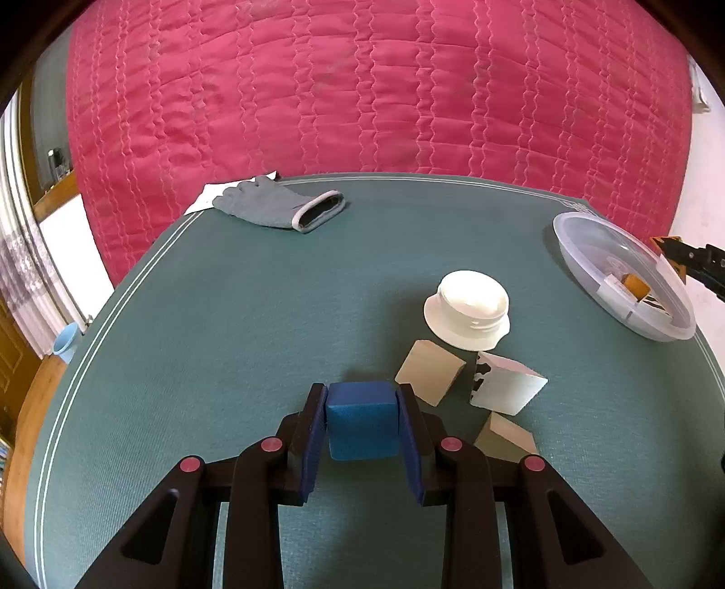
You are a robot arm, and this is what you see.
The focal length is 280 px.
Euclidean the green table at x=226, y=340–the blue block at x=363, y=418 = 12.5 cm
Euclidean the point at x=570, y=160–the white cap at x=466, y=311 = 52.9 cm
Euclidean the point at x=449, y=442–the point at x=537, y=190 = 55.3 cm
